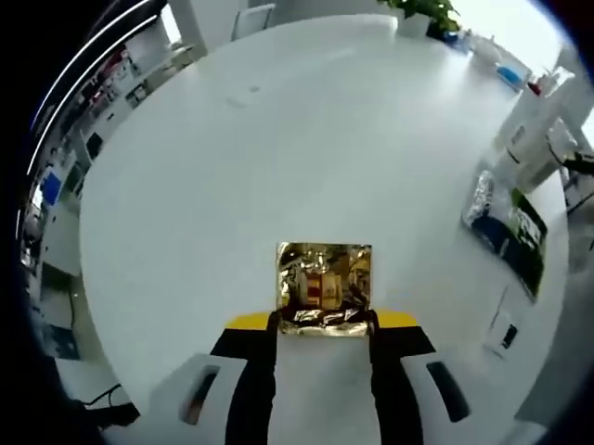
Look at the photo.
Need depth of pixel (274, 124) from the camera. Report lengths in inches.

8.2

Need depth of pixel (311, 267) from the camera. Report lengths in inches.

5.1

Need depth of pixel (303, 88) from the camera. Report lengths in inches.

9.4

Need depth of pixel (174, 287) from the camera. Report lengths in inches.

5.8

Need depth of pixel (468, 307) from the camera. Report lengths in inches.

4.8

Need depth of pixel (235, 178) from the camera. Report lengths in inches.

7.2

